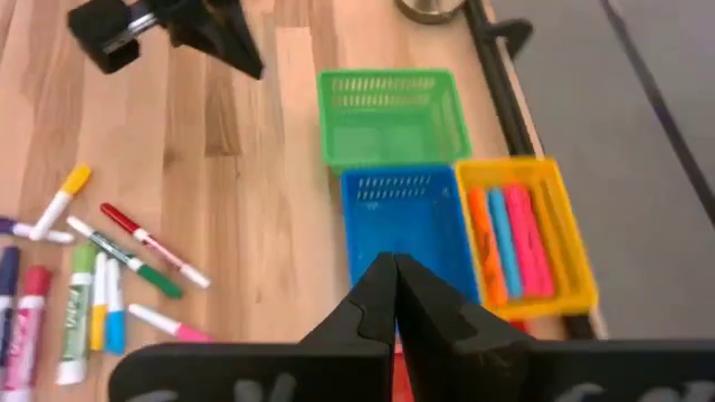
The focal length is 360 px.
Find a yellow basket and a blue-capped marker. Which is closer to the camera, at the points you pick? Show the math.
Yellow basket: at (532, 172), depth ≈ 38.7 cm
Blue-capped marker: at (115, 344), depth ≈ 31.3 cm
Comparison: 31.3 < 38.7
Answer: blue-capped marker
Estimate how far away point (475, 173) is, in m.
0.38
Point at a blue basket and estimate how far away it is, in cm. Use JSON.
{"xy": [400, 200], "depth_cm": 40.2}
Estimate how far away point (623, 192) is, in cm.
146.0
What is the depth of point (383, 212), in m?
0.40
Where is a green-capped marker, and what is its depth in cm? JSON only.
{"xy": [73, 362], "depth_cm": 30.0}
